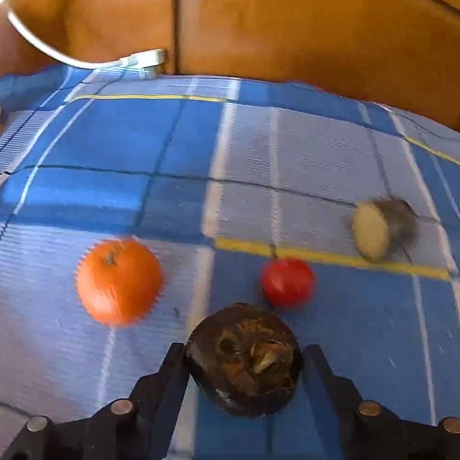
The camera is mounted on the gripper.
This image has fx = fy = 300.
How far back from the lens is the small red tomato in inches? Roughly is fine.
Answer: 5 inches.
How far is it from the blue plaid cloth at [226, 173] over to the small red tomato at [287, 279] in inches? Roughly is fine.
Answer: 4 inches.
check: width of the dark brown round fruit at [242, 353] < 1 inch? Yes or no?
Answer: No.
